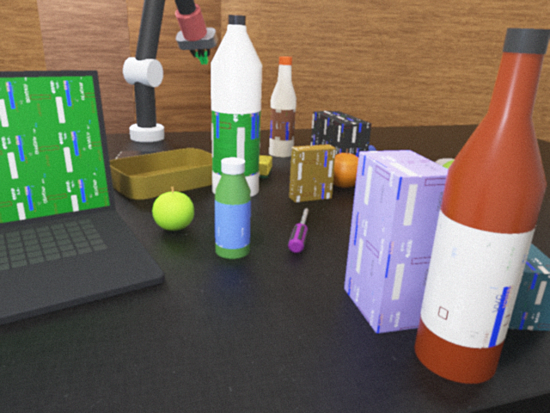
### For the box at pixel (x=340, y=132) and pixel (x=516, y=194), whose distance to the camera is larger?
The box at pixel (x=340, y=132).

### From the camera, how far is the screwdriver at pixel (x=298, y=235)?
641mm.

### Pixel (x=513, y=319): more than 1000mm from the lens or not?
No.

### Would pixel (x=166, y=217) be more than 1000mm from the camera in this shot?
No.

